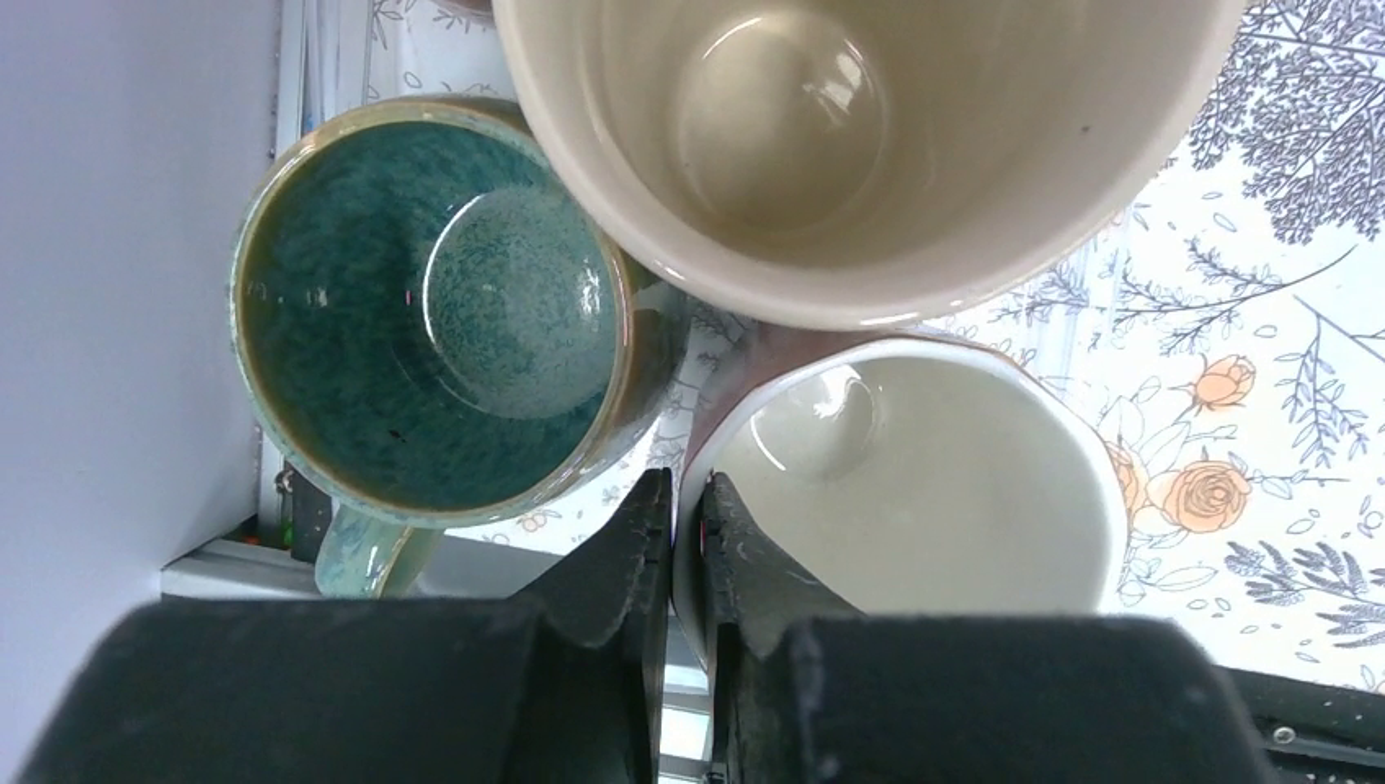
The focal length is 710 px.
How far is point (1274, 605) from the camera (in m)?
0.245
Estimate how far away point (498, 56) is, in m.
0.219
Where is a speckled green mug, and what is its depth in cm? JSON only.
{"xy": [459, 338], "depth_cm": 22.7}
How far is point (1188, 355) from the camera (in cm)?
22.9
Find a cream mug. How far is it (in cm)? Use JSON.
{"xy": [920, 474], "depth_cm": 17.2}
